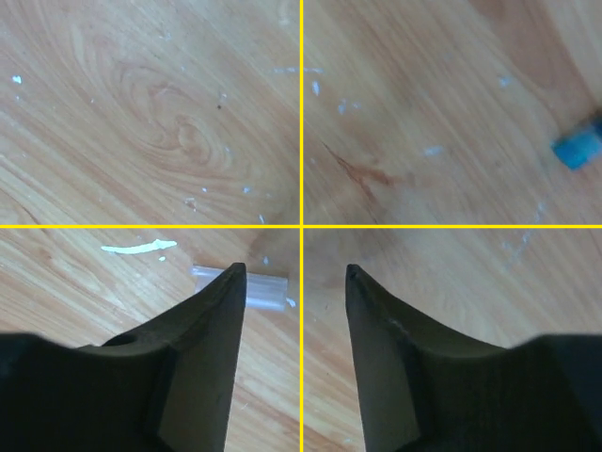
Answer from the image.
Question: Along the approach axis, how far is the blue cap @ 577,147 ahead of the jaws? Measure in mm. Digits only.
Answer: 14

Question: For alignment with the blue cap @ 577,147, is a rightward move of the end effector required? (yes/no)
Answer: yes

